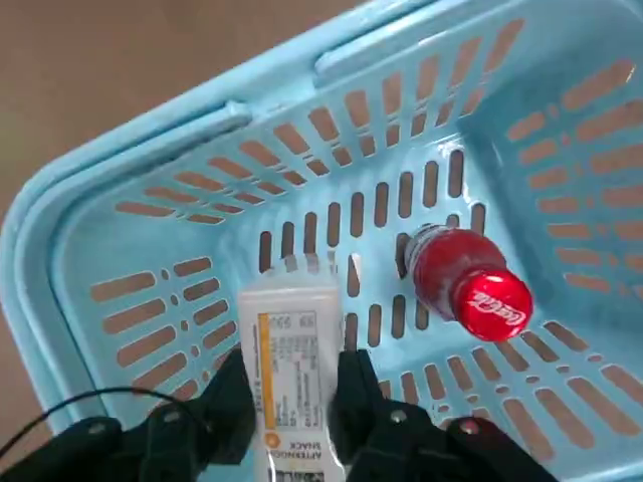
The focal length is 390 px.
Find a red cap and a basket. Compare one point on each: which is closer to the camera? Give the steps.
Red cap: pixel (492, 303), depth ≈ 14.1 cm
Basket: pixel (487, 115), depth ≈ 28.5 cm
Comparison: 14.1 < 28.5
Closer to the camera: red cap
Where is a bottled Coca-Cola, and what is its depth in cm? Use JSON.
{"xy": [463, 278], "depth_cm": 15.2}
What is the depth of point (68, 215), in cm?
18.4
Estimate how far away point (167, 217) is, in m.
0.25
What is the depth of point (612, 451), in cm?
17.1
